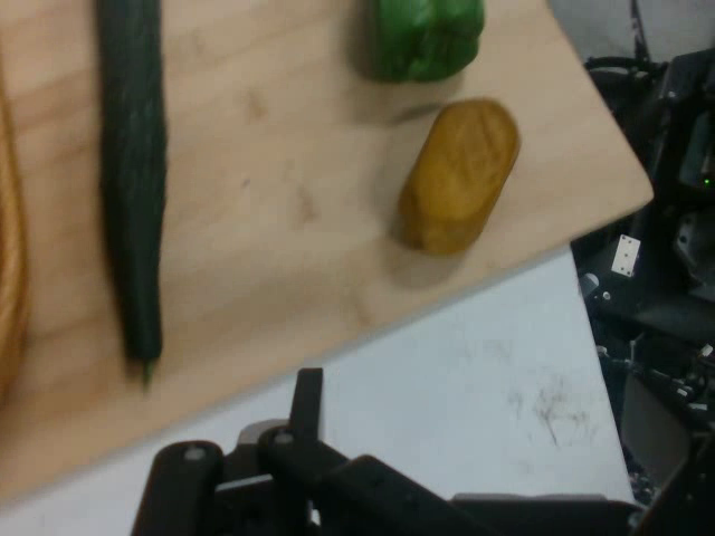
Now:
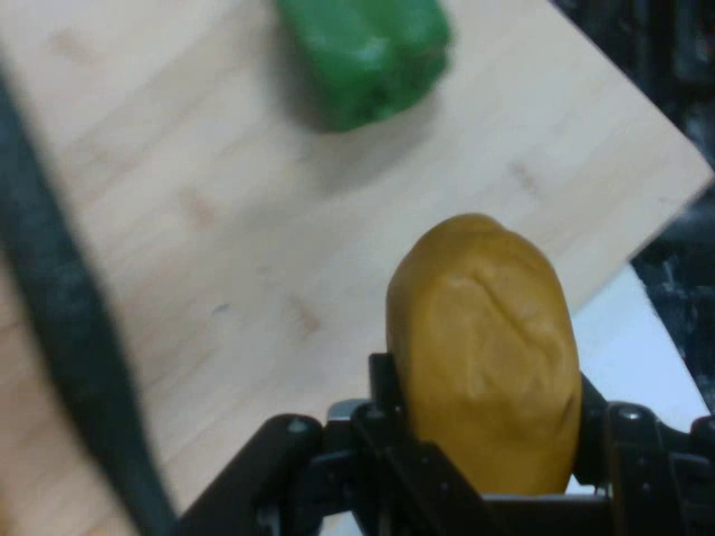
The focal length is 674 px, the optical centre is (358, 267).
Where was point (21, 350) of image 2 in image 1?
[92, 163]
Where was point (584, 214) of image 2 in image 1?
[548, 200]
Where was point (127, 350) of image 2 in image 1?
[169, 188]
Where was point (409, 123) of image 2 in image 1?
[435, 94]
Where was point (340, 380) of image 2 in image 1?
[320, 261]
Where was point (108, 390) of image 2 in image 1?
[147, 203]
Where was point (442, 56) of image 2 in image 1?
[474, 44]
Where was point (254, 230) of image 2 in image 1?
[292, 133]
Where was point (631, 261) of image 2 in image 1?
[575, 248]
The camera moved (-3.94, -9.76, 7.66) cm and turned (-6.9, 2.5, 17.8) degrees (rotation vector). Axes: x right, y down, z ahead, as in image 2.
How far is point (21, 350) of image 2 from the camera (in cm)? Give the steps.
Match in image 1: (92, 163)
Lens distortion: small
Without the rotation = (92, 163) rotated by (6.9, -2.5, -17.8) degrees = (20, 172)
Disparity in y = 172 − 350 = -178 px
Pixels from centre = 172 − 267 = -95 px
Depth = (focal length × move down − pixels from centre × move ahead) / disparity = (674 × (-9.76) − (-95) × 7.66) / (-178) = (-6578.24 − (-727.7)) / (-178) = -5850.54 / (-178) = 32.9 cm
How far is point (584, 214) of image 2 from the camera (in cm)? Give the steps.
Match in image 1: (548, 200)
Lens distortion: small
Without the rotation = (548, 200) rotated by (6.9, -2.5, -17.8) degrees = (479, 67)
Disparity in y = 67 − 214 = -147 px
Pixels from centre = 67 − 267 = -200 px
Depth = (focal length × move down − pixels from centre × move ahead) / disparity = (674 × (-9.76) − (-200) × 7.66) / (-147) = (-6578.24 − (-1532)) / (-147) = -5046.24 / (-147) = 34.3 cm
